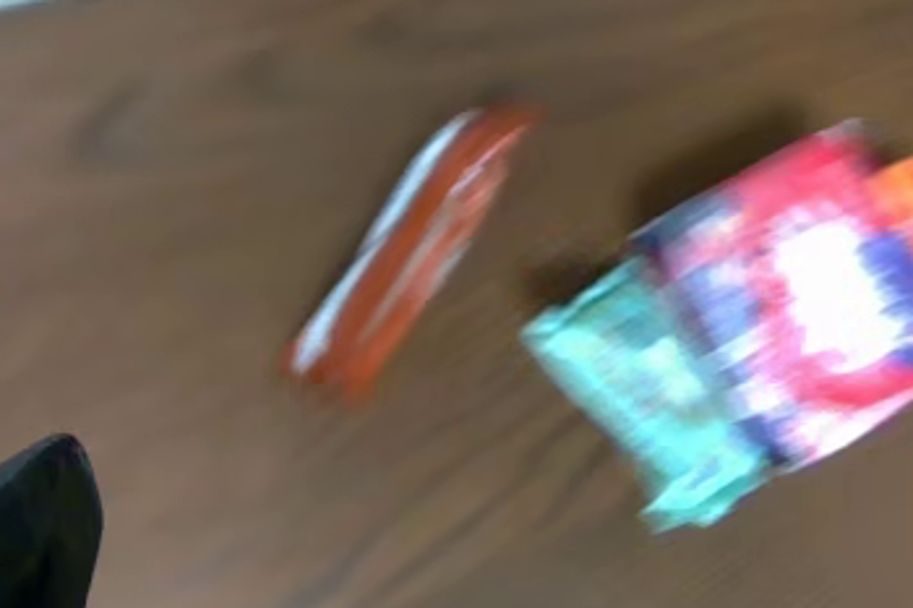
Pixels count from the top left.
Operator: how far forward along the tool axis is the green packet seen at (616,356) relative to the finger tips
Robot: ~0.258 meters
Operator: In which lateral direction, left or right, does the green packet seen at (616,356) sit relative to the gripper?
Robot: right
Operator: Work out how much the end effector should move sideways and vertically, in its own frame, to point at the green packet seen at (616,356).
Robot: 0.053 meters to the right / 0.169 meters down
